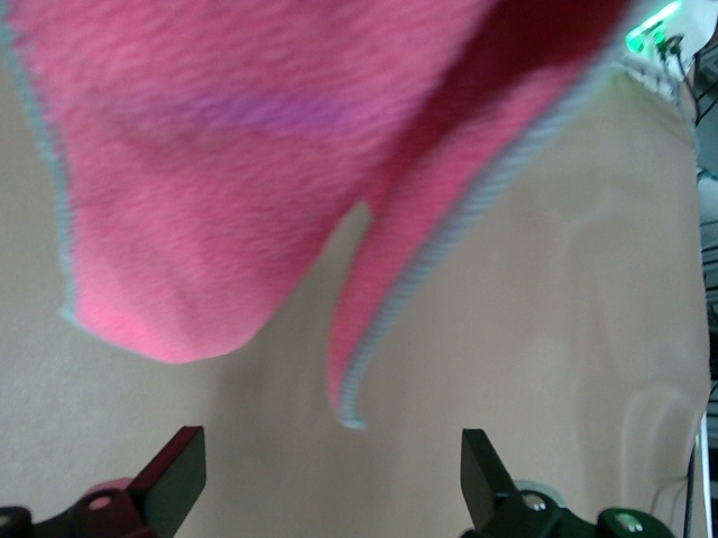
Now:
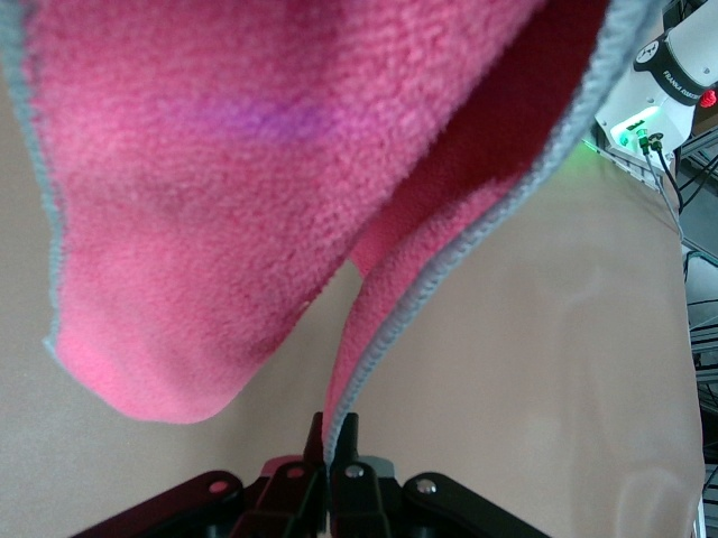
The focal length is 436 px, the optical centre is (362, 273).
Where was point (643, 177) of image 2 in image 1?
[658, 88]
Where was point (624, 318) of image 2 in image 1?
[634, 239]
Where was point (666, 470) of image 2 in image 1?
[673, 386]
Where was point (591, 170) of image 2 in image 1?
[603, 83]
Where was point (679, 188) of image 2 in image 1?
[697, 98]
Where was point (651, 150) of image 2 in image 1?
[669, 55]
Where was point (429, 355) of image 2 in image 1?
[434, 284]
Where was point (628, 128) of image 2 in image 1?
[644, 32]
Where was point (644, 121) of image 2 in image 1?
[662, 22]
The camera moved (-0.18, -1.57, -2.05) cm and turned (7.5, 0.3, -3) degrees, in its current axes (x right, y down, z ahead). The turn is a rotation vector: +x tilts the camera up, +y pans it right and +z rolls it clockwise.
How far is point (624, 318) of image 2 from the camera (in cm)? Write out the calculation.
In image 1: (634, 239)
Lens distortion: small
Without the rotation = (634, 239) rotated by (-7.5, -0.3, 3) degrees = (631, 310)
Shift in y = 310 - 318 = -8 px, too small to triangulate
Depth: about 65.7 cm
